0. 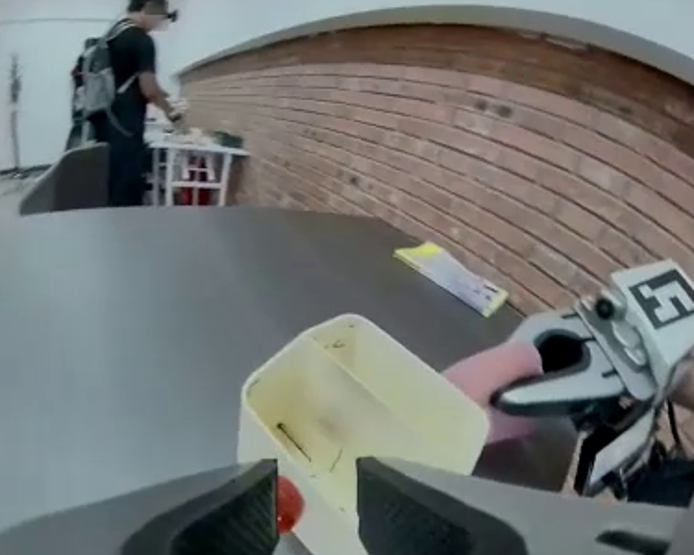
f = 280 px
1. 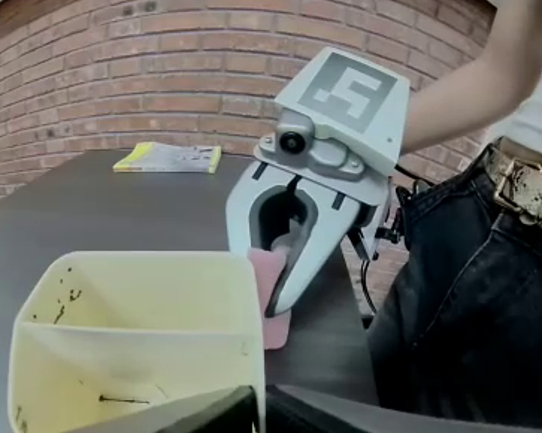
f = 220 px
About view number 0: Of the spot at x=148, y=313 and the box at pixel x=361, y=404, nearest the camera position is the box at pixel x=361, y=404.
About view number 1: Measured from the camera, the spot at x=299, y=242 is 14.9 centimetres away.
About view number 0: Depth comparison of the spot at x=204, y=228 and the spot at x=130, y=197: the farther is the spot at x=130, y=197.
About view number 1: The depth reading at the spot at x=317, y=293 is 25.1 centimetres.
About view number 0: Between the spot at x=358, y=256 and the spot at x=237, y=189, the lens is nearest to the spot at x=358, y=256.
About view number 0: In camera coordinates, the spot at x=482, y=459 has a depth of 24.4 centimetres.
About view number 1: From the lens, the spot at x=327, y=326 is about 21.0 centimetres away.
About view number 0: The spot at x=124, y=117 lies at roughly 114.8 centimetres from the camera.
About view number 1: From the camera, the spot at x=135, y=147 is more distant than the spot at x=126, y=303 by 58.4 centimetres.
